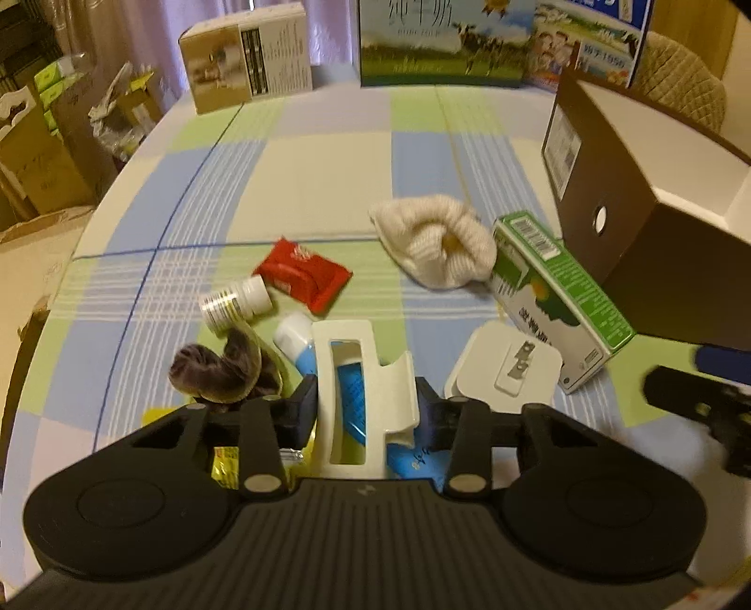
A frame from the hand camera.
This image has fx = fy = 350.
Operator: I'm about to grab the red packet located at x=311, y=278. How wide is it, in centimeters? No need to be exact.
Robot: about 4 cm
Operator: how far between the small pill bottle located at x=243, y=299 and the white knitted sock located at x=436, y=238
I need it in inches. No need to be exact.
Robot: about 5 in
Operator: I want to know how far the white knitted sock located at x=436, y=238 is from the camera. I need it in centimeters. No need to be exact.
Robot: about 22 cm
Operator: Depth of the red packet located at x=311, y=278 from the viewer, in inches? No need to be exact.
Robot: about 9 in
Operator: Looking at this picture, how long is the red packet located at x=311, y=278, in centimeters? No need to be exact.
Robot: about 6 cm
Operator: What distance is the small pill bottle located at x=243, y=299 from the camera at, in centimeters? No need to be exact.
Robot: about 22 cm
